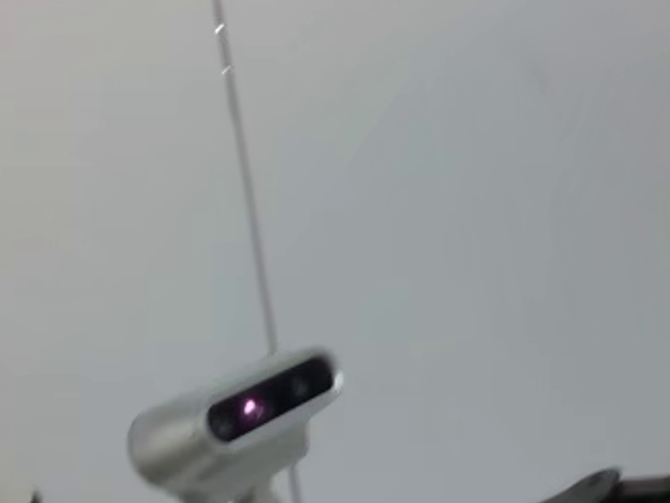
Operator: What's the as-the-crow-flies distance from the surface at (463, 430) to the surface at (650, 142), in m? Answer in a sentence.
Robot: distance from the surface at (463, 430) to the surface at (650, 142) is roughly 0.28 m
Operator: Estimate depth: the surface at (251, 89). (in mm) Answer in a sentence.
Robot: The surface at (251, 89) has a depth from the camera of 926 mm.
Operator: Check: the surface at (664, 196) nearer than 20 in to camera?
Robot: No
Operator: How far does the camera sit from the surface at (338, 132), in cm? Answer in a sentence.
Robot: The surface at (338, 132) is at a depth of 94 cm.
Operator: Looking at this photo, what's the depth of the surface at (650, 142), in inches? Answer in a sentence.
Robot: In this image, the depth of the surface at (650, 142) is roughly 39 in.
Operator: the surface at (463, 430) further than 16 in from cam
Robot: Yes
